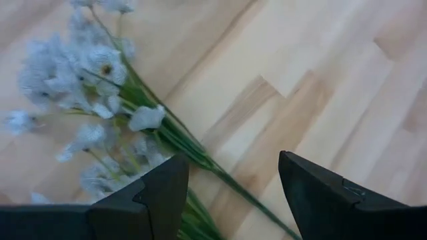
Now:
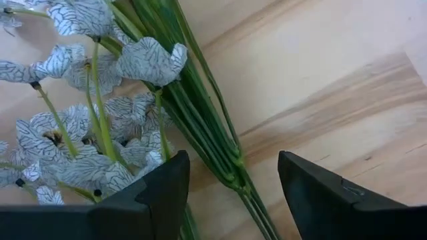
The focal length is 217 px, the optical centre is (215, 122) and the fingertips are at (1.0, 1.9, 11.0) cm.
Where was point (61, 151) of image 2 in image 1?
[108, 182]
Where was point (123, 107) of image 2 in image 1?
[130, 147]
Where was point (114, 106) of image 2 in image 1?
[125, 150]
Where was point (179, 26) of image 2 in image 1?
[150, 97]
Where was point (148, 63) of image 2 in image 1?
[147, 117]
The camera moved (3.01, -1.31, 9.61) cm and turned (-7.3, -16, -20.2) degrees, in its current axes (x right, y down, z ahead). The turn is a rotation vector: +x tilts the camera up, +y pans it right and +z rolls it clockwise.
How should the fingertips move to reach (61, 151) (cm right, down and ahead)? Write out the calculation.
Match in image 1: (108, 182)
Lens distortion: small
With the camera's turn undone = (108, 182) rotated by (7.3, 16, 20.2) degrees = (168, 123)
Disparity in x = 168 - 61 = 107 px
Pixels from centre = 168 - 215 = -47 px
Depth = (focal length * move right - pixels from centre * move ahead) / disparity = (217 * 3.01 - (-47) * 9.61) / 107 = (653.17 - (-451.67)) / 107 = 1104.84 / 107 = 10.3 cm
Right of the camera = (x - centre x) * depth / focal length = (61 - 215) * 10.3 / 217 = -7.3 cm
Down from the camera = (y - centre y) * depth / focal length = (151 - 122) * 10.3 / 217 = 1.4 cm
Offset = (right, down, depth) - fingertips = (-7.3, 1.4, 10.3) - (1.0, 1.9, 11.0) = (-8.3, -0.5, -0.7) cm
Between the fingers? no
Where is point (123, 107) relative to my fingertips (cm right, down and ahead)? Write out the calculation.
Match in image 1: (130, 147)
Lens distortion: small
With the camera's turn undone = (130, 147) rotated by (7.3, 16, 20.2) degrees = (195, 100)
Disparity in x = 195 - 123 = 72 px
Pixels from centre = 195 - 215 = -20 px
Depth = (focal length * move right - pixels from centre * move ahead) / disparity = (217 * 3.01 - (-20) * 9.61) / 72 = (653.17 - (-192.2)) / 72 = 845.37 / 72 = 11.7 cm
Right of the camera = (x - centre x) * depth / focal length = (123 - 215) * 11.7 / 217 = -5.0 cm
Down from the camera = (y - centre y) * depth / focal length = (107 - 122) * 11.7 / 217 = -0.8 cm
Offset = (right, down, depth) - fingertips = (-5.0, -0.8, 11.7) - (1.0, 1.9, 11.0) = (-6.0, -2.7, 0.7) cm
Between the fingers? no
